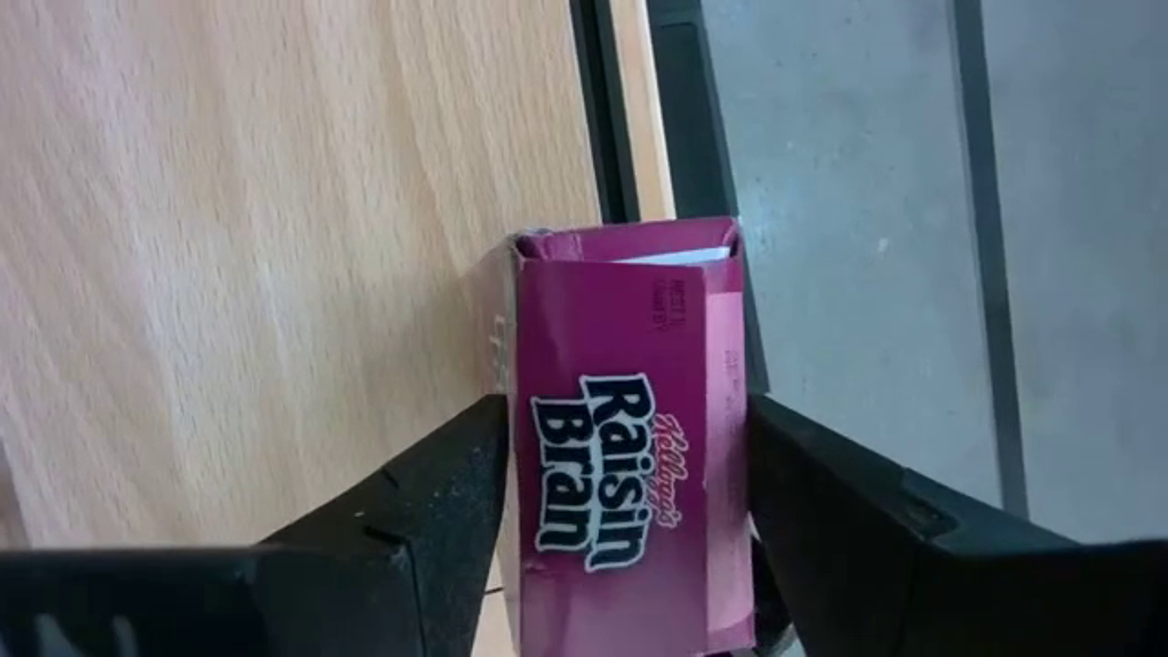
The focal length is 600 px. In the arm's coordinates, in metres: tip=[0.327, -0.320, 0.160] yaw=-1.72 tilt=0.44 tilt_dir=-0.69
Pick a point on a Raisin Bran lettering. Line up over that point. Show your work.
Raisin Bran lettering: pixel (594, 429)
Spot straight below the gripper: (636, 426)
Error right in the picture ≈ -0.012 m
Error up in the picture ≈ 0.002 m
Picture right, in the arm's axes = (cos(yaw), sin(yaw)) = (cos(-1.72), sin(-1.72)) = (-0.149, -0.989)
Picture up, in the arm's axes = (-sin(yaw), cos(yaw)) = (0.989, -0.149)
Move = error right × picture right + error up × picture up = -0.012 × (-0.149, -0.989) + 0.002 × (0.989, -0.149) = (0.004, 0.012) m
Goal = tip + move = (0.327, -0.320) + (0.004, 0.012) = (0.331, -0.308) m
Distance to move = √(0.004² + 0.012²) = 0.013 m
Already lined up (within 0.02 m)? 0.013 < 0.02, so yes
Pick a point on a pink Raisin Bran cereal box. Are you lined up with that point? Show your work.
Pink Raisin Bran cereal box: pixel (610, 312)
Spot straight below the gripper: (636, 426)
Error right in the picture ≈ -0.010 m
Error up in the picture ≈ 0.020 m
Picture right, in the arm's axes = (cos(yaw), sin(yaw)) = (cos(-1.72), sin(-1.72)) = (-0.149, -0.989)
Picture up, in the arm's axes = (-sin(yaw), cos(yaw)) = (0.989, -0.149)
Move = error right × picture right + error up × picture up = -0.010 × (-0.149, -0.989) + 0.020 × (0.989, -0.149) = (0.021, 0.007) m
Goal = tip + move = (0.327, -0.320) + (0.021, 0.007) = (0.348, -0.313) m
Distance to move = √(0.021² + 0.007²) = 0.022 m
Lined up (within 0.02 m)? 0.022 ≥ 0.02, so no
